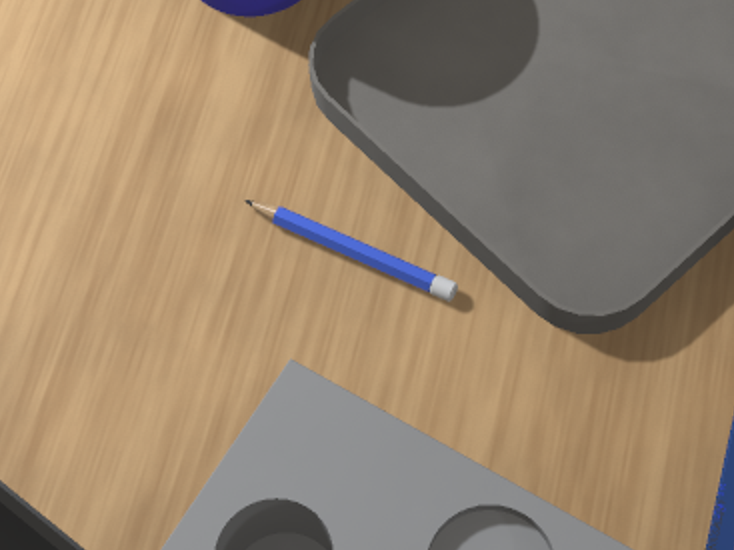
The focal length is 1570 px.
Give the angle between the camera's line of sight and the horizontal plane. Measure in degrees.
64
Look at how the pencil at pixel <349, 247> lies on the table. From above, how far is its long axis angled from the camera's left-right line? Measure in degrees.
27
